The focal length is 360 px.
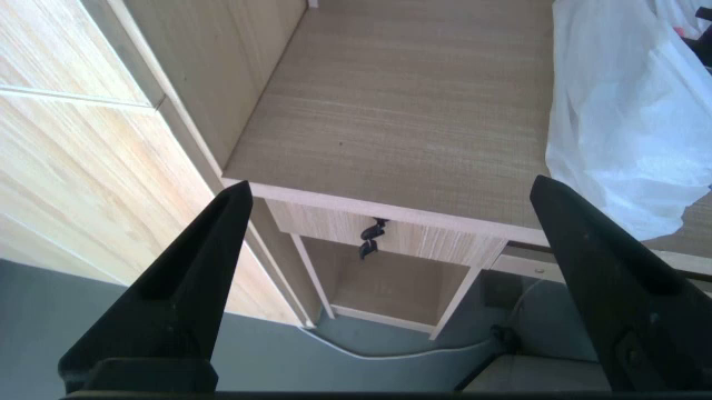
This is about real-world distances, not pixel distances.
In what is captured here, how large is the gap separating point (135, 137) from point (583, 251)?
0.358 metres

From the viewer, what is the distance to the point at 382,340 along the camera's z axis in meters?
0.972

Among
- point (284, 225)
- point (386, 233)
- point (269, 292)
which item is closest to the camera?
point (386, 233)

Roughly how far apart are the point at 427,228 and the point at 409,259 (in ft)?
1.817

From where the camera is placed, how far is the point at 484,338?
37.84 inches

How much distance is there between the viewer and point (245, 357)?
0.961 m

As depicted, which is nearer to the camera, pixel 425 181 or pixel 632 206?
pixel 632 206

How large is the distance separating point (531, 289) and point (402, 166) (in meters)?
0.816

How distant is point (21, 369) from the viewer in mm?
984

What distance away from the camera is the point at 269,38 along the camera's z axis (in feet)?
1.464

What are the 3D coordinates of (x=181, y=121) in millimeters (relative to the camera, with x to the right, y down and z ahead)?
(-156, -78, 321)

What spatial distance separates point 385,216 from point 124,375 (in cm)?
32.3

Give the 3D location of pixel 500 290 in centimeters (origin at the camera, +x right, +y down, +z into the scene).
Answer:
(40.3, 23.0, 101.6)

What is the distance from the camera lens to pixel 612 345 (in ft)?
0.289

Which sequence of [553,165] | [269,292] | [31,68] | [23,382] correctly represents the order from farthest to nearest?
1. [23,382]
2. [269,292]
3. [553,165]
4. [31,68]

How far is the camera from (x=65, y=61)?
26.2 centimetres

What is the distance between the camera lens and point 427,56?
483mm

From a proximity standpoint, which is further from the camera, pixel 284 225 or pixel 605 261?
pixel 284 225

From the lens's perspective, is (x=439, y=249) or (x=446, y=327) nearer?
(x=439, y=249)

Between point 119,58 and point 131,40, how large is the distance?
16 millimetres

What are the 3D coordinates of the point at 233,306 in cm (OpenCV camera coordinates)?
(-29.2, 23.1, 85.6)

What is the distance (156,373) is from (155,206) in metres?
0.435

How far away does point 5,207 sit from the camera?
1.836 ft
